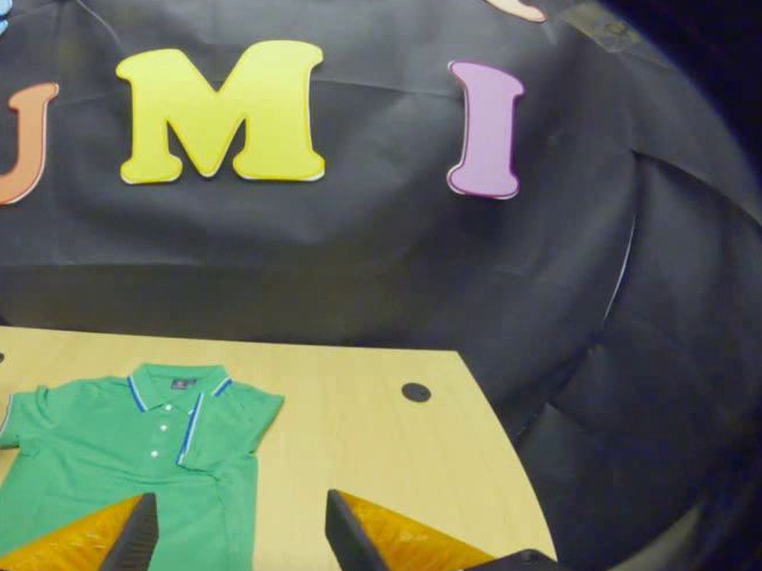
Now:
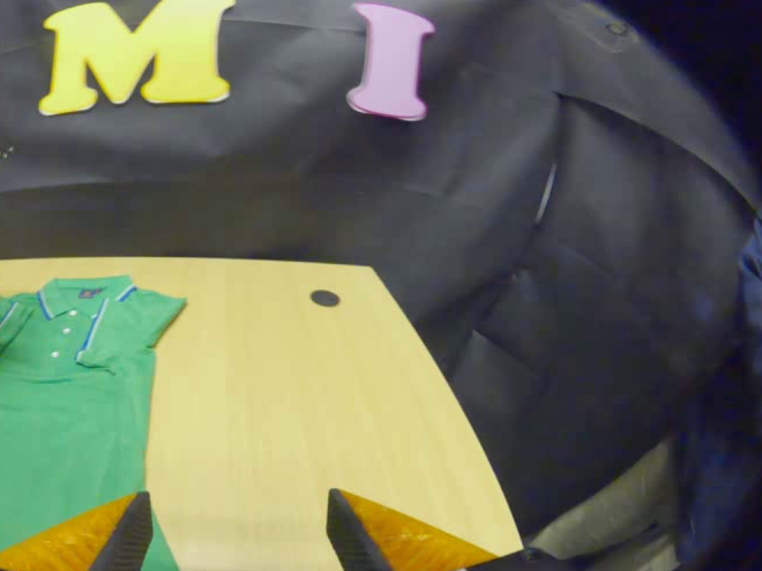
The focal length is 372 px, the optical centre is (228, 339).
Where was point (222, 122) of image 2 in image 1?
[318, 204]
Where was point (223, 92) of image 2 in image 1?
[319, 170]
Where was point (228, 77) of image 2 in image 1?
[323, 152]
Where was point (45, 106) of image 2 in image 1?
[127, 173]
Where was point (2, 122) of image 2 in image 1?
[80, 186]
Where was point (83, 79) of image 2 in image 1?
[167, 143]
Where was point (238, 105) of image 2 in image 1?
[335, 185]
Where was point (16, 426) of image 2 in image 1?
hidden
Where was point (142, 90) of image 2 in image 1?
[232, 163]
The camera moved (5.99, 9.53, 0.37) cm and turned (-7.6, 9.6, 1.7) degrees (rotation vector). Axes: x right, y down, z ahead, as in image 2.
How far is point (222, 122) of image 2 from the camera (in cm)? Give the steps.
Same point in image 1: (318, 204)
Lens distortion: too large to triangulate
Depth ~ 55.4 cm
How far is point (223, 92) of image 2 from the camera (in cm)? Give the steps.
Same point in image 1: (319, 170)
Lens distortion: too large to triangulate
Depth ~ 51.6 cm
